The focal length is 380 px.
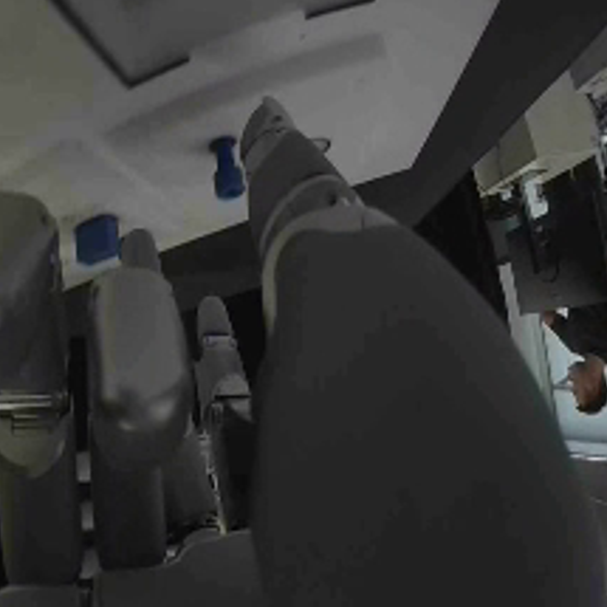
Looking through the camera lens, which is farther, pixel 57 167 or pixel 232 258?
pixel 232 258

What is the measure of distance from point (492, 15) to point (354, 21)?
6.9 cm

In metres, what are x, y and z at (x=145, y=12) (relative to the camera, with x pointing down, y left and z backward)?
(-0.050, 0.033, -0.067)

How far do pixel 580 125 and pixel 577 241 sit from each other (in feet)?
1.375

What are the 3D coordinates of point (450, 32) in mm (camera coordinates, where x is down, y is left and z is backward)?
(-91, -62, -138)

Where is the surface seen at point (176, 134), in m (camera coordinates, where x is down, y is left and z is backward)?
(-0.054, 0.050, -0.140)

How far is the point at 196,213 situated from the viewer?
237mm

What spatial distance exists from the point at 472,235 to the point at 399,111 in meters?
1.466

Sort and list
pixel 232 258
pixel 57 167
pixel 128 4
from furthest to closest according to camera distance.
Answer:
1. pixel 232 258
2. pixel 57 167
3. pixel 128 4

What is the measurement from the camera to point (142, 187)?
0.574 ft

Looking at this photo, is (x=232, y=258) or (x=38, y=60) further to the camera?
(x=232, y=258)

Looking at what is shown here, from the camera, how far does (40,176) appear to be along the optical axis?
13.0 centimetres

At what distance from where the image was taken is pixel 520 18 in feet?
0.455

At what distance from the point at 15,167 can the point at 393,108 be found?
0.589 feet

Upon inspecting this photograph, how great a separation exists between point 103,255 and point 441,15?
183 mm

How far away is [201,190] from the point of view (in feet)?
0.671

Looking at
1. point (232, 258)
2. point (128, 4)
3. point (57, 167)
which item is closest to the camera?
point (128, 4)

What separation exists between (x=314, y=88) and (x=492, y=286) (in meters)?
1.559

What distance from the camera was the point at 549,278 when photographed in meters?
1.530

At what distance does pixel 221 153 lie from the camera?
0.503ft

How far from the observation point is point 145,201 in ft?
0.618

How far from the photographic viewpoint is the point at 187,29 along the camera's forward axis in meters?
0.077
